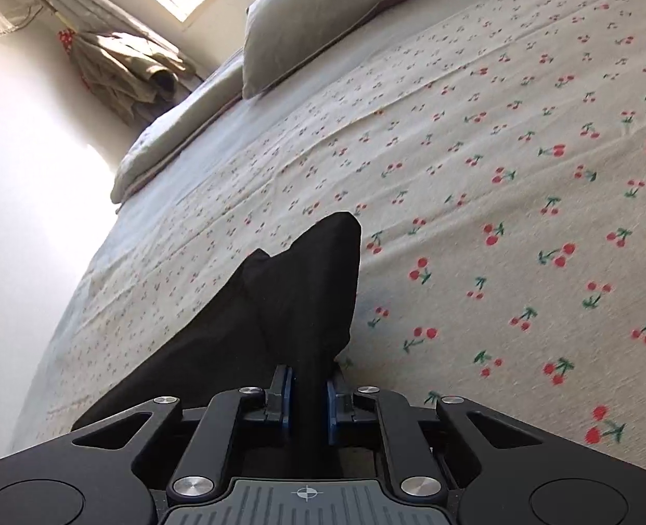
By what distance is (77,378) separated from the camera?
55.0cm

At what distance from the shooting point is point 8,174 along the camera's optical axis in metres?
1.432

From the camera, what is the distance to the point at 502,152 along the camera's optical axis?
22.3 cm

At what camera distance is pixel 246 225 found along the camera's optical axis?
420 millimetres

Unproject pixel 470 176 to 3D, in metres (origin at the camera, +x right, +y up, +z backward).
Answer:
(0.093, 0.055, -0.229)

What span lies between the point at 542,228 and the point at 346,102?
335 mm

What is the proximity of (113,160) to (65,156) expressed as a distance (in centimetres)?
32.9

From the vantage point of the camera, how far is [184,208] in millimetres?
651

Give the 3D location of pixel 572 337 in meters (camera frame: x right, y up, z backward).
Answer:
(0.102, -0.029, -0.133)

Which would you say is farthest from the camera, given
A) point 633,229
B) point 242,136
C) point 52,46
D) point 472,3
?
point 52,46

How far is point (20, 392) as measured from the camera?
1163mm

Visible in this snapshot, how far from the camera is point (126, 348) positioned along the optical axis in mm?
458

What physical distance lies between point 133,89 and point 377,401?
95.41 inches

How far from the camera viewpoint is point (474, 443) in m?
0.067

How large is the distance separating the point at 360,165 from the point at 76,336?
0.675 metres

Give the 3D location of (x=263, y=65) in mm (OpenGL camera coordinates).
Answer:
(-131, 448, -799)

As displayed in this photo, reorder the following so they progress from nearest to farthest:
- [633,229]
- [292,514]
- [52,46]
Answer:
[292,514], [633,229], [52,46]

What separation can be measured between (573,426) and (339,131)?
36.1 cm

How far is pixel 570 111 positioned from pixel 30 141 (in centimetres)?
229.4

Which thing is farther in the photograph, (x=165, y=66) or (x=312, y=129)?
(x=165, y=66)

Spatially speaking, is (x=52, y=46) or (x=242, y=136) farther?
(x=52, y=46)

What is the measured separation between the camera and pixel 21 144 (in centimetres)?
154.1
